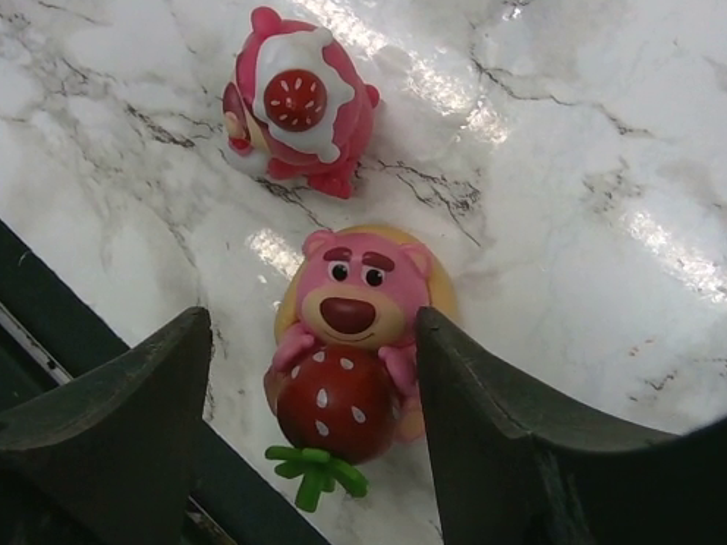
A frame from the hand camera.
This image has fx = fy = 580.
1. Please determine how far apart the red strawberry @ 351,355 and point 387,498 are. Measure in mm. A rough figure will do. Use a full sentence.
The direct distance between the red strawberry @ 351,355 and point 387,498 works out to 69mm.
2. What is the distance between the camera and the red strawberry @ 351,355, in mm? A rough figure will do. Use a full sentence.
The distance between the camera and the red strawberry @ 351,355 comes out to 143mm.
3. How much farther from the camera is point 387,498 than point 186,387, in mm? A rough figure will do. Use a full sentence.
Point 387,498 is more remote from the camera than point 186,387 by 64mm.
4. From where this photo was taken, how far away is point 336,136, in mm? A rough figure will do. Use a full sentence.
Point 336,136 is at a depth of 138mm.
